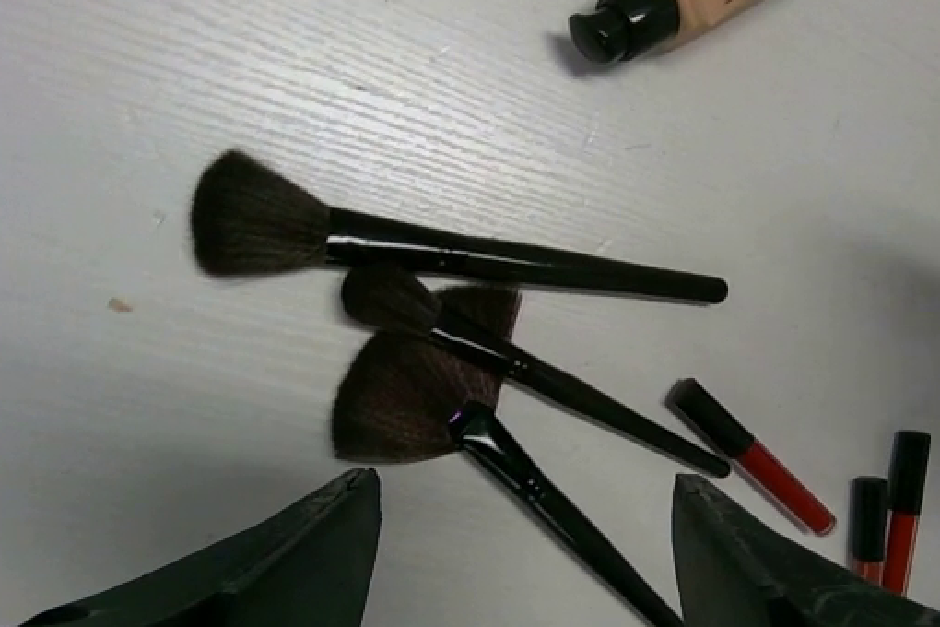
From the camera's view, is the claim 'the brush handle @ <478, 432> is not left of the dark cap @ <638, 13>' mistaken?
Yes

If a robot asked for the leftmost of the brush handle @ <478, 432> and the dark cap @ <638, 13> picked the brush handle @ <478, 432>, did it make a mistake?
No

